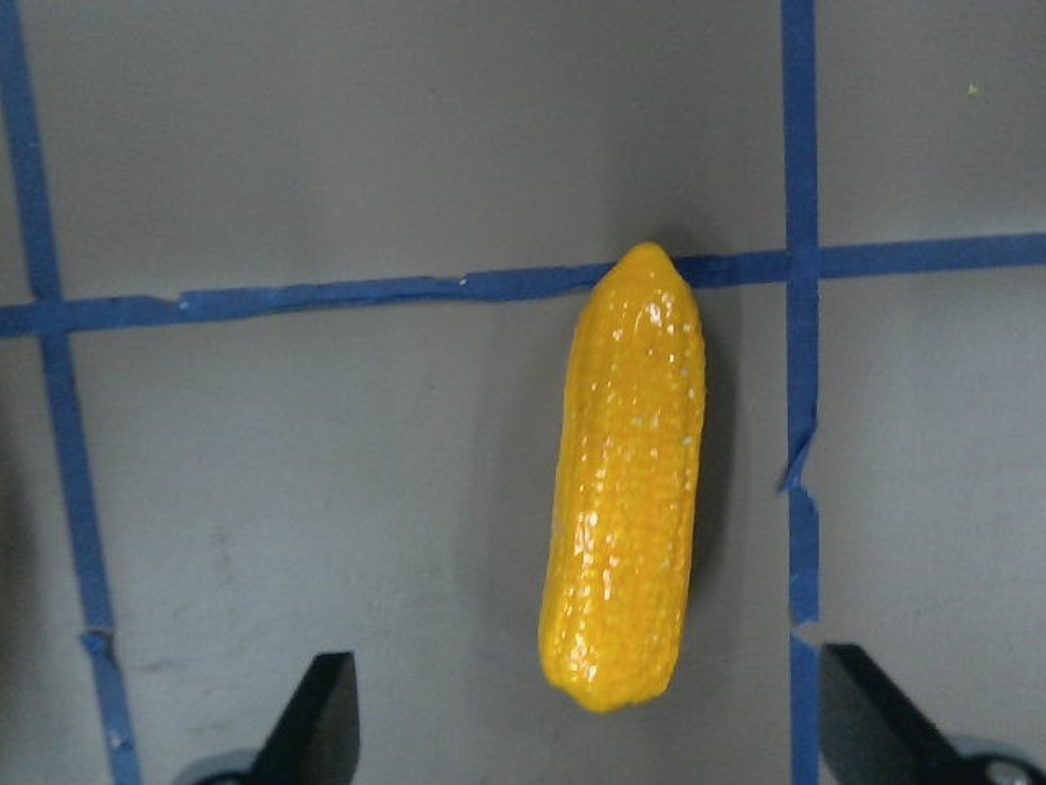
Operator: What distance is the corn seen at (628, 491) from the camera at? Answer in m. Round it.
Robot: Relative to the camera, the corn seen at (628, 491) sits at a depth of 0.20 m.
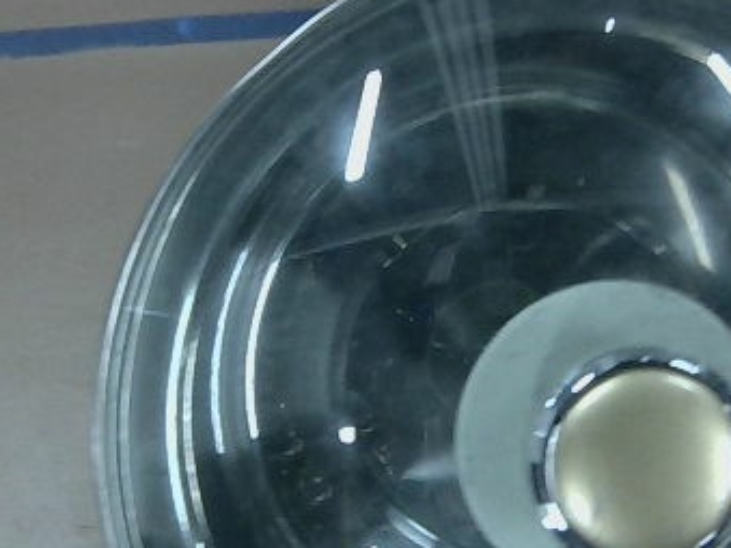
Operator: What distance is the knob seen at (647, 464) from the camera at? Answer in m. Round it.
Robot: Relative to the camera, the knob seen at (647, 464) sits at a depth of 0.19 m.
